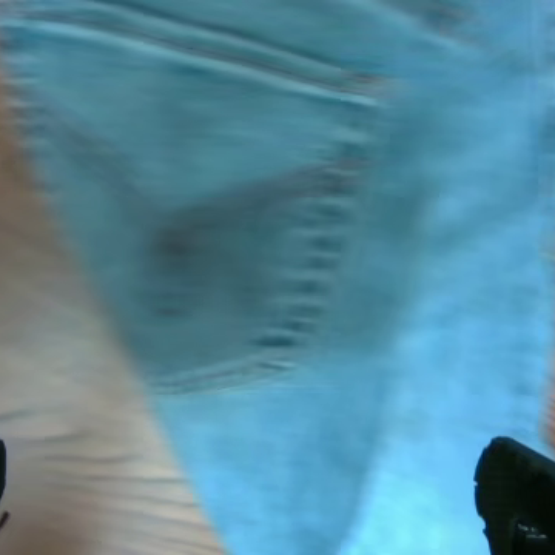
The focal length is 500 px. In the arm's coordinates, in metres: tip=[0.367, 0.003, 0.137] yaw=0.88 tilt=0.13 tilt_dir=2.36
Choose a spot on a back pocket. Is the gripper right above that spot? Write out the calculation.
Back pocket: pixel (196, 131)
Going straight down, the gripper lands at: (238, 248)
Offset right in the image ~ -0.018 m
Offset up in the image ~ 0.052 m
Image right, in the arm's axes = (cos(yaw), sin(yaw)) = (cos(0.88), sin(0.88)) = (0.637, 0.771)
Image up, in the arm's axes = (-sin(yaw), cos(yaw)) = (-0.771, 0.637)
Move = offset right * image right + offset up * image up = -0.018 * (0.637, 0.771) + 0.052 * (-0.771, 0.637) = (-0.052, 0.019) m
Goal = tip + move = (0.367, 0.003) + (-0.052, 0.019) = (0.315, 0.022) m
Distance to move = sqrt((-0.052)**2 + 0.019**2) = 0.055 m
Lined up (within 0.02 m)? 0.055 >= 0.02, so no
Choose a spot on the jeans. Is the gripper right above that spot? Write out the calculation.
Jeans: pixel (301, 153)
Going straight down, the gripper lands at: (238, 248)
Offset right in the image ~ 0.028 m
Offset up in the image ~ 0.044 m
Image right, in the arm's axes = (cos(yaw), sin(yaw)) = (cos(0.88), sin(0.88)) = (0.637, 0.771)
Image up, in the arm's axes = (-sin(yaw), cos(yaw)) = (-0.771, 0.637)
Move = offset right * image right + offset up * image up = 0.028 * (0.637, 0.771) + 0.044 * (-0.771, 0.637) = (-0.016, 0.050) m
Goal = tip + move = (0.367, 0.003) + (-0.016, 0.050) = (0.351, 0.053) m
Distance to move = sqrt((-0.016)**2 + 0.050**2) = 0.052 m
Lined up (within 0.02 m)? 0.052 >= 0.02, so no
